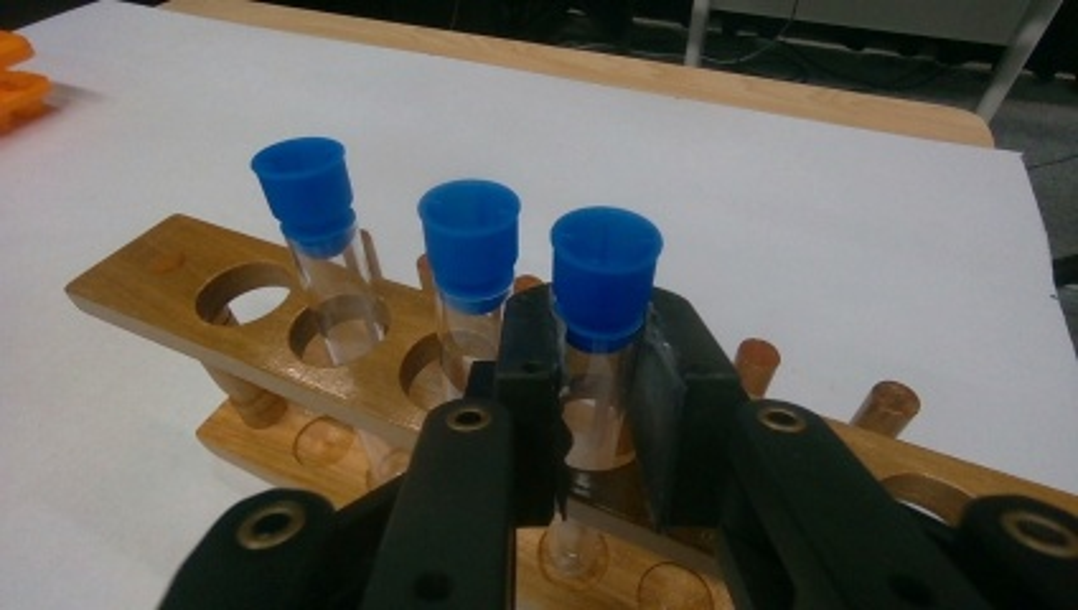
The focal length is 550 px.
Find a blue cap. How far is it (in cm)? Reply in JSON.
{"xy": [603, 237], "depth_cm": 6.9}
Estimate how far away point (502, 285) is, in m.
0.083
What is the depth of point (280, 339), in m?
0.123
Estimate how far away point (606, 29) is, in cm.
174.2
